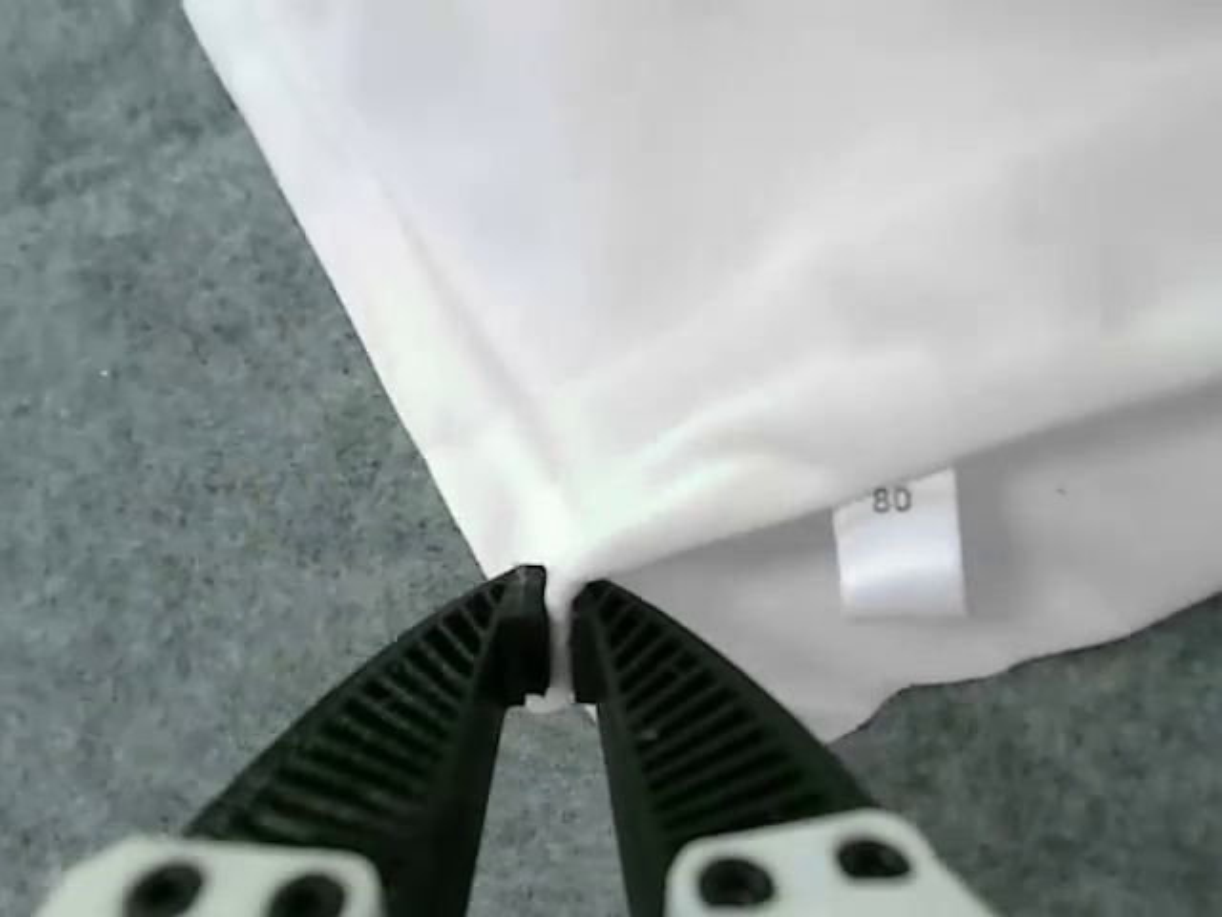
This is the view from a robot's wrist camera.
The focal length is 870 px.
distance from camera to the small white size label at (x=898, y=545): 5 inches
